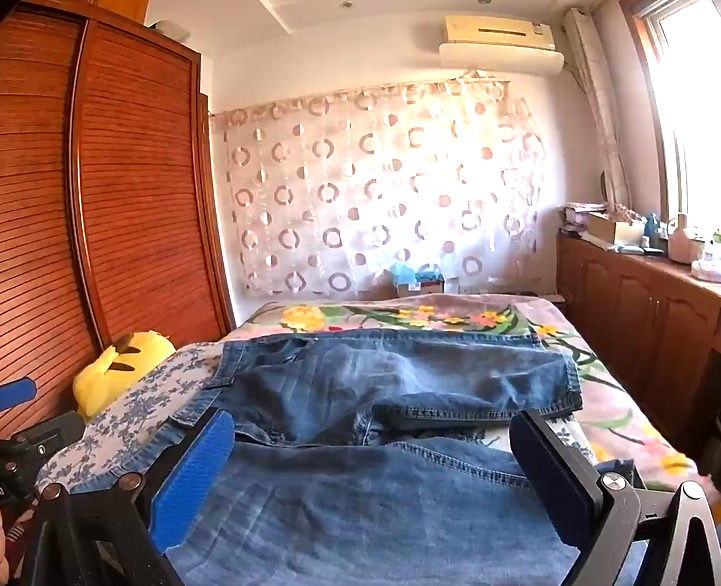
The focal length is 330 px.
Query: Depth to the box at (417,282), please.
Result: Its depth is about 6.4 ft.
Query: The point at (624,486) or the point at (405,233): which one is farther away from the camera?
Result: The more distant is the point at (405,233).
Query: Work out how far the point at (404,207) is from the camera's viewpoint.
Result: Around 6.8 ft.
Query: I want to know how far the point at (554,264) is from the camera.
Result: Looks like 6.4 ft.
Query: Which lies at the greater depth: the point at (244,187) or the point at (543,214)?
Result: the point at (244,187)
